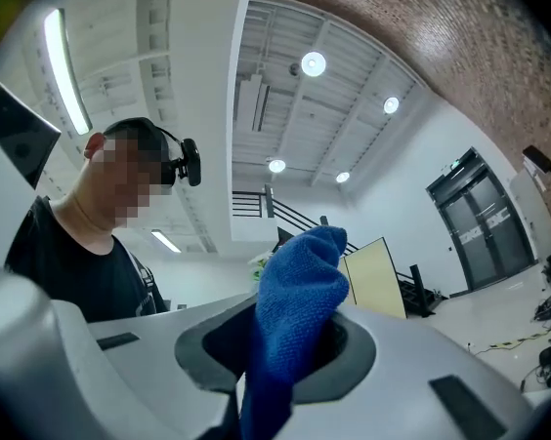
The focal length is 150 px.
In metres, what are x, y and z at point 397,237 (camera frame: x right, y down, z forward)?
(4.304, 0.606, 4.305)

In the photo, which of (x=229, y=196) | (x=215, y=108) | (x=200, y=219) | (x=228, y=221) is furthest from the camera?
(x=200, y=219)

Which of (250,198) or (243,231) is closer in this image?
(243,231)

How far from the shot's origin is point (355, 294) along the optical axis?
7.472 ft

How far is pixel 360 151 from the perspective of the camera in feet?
18.04

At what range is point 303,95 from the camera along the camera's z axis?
362.1cm

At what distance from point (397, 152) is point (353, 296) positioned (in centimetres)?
530.5

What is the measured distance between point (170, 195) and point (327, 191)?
6377 mm

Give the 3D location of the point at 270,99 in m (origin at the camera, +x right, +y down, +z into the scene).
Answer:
(-0.170, -3.591, 3.665)

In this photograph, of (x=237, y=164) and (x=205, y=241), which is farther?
(x=237, y=164)

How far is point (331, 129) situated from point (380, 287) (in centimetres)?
519.4

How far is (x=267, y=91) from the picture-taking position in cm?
332.6

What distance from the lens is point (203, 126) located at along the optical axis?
1051mm

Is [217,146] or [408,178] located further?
[408,178]

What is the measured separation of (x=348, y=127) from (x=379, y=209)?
130.35 inches

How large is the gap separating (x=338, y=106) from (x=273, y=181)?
379.8 cm

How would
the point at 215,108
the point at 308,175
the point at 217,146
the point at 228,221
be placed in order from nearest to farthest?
the point at 215,108 < the point at 217,146 < the point at 228,221 < the point at 308,175

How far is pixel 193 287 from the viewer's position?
3.57 metres

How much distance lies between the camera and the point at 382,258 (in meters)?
1.86

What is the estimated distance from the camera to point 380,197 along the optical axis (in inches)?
199.46

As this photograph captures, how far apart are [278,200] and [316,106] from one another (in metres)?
3.58

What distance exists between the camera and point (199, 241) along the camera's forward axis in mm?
3643

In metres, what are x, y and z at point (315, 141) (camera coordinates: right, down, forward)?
(1.487, -2.968, 5.114)
